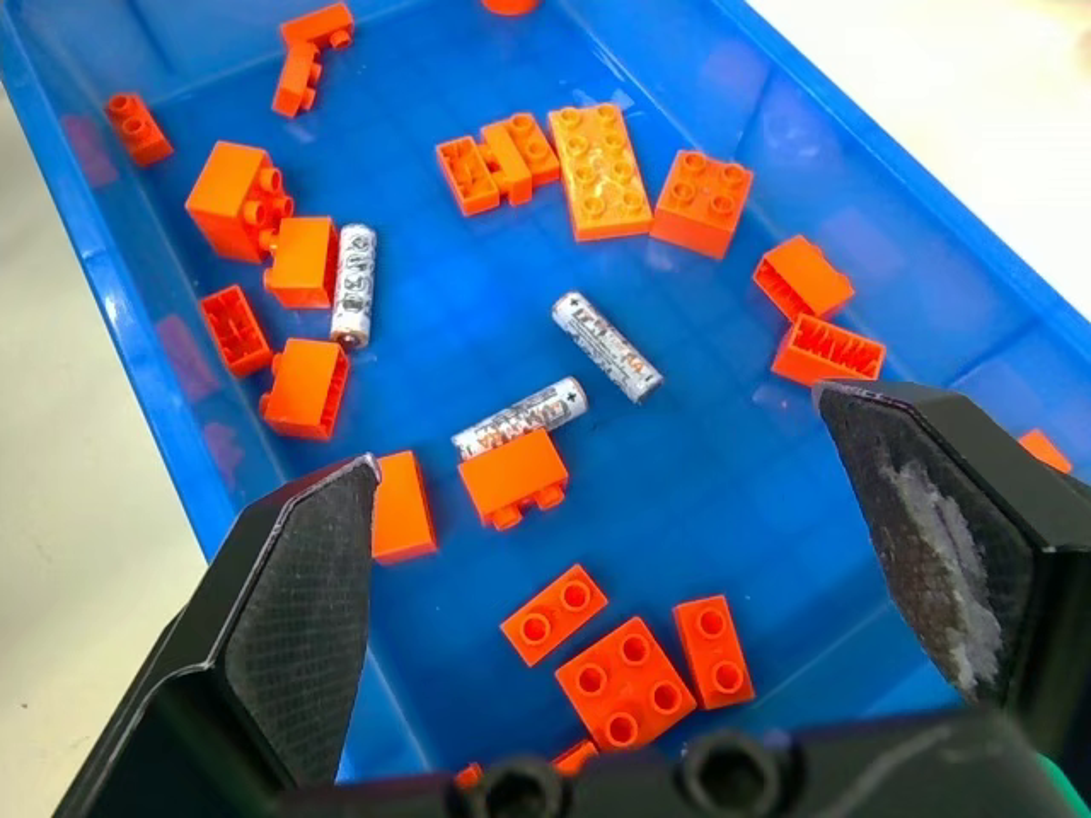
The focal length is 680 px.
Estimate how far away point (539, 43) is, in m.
0.296
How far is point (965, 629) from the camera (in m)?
0.069
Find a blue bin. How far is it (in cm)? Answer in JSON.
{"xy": [710, 489], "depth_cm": 21.9}
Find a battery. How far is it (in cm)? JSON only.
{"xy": [607, 348], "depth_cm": 22.7}
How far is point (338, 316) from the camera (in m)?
0.229
